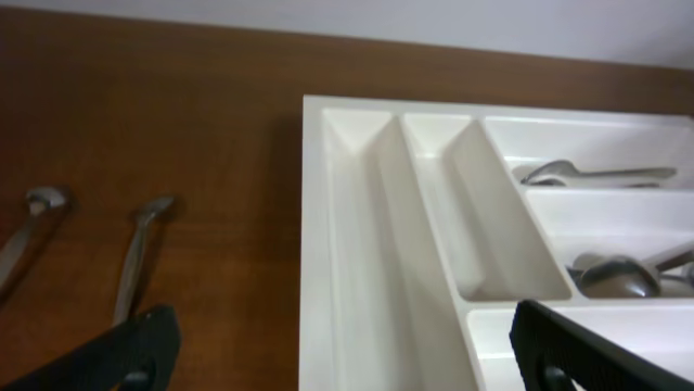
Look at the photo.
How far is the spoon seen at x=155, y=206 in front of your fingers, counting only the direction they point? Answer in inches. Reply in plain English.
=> It's 7.2 inches.
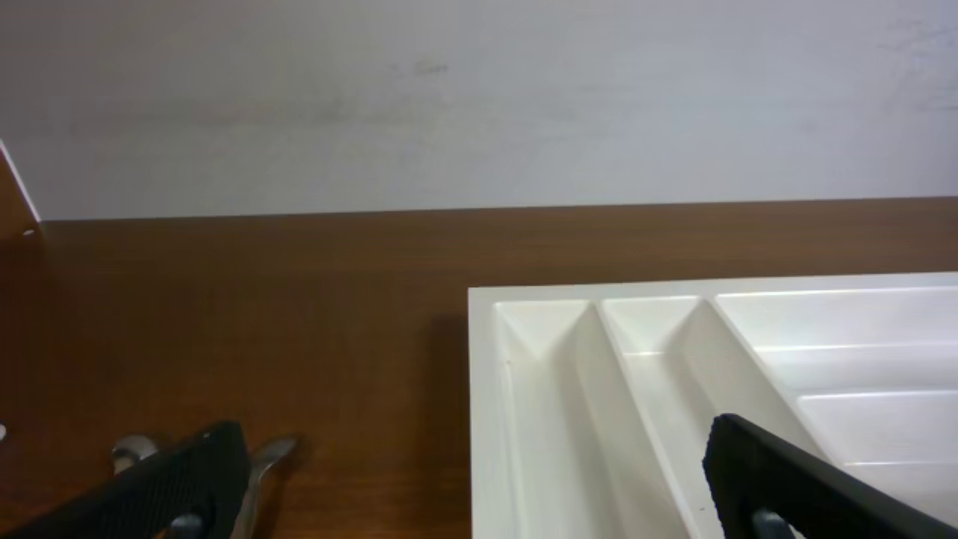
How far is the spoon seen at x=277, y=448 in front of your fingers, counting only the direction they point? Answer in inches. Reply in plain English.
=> It's 5.8 inches.
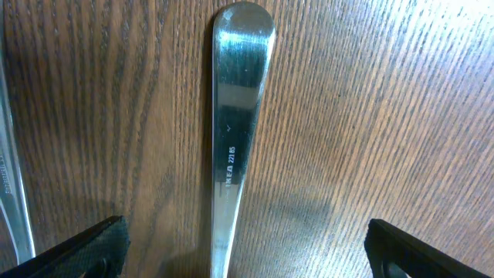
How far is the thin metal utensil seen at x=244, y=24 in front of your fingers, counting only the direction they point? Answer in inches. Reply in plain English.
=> It's 0.6 inches.
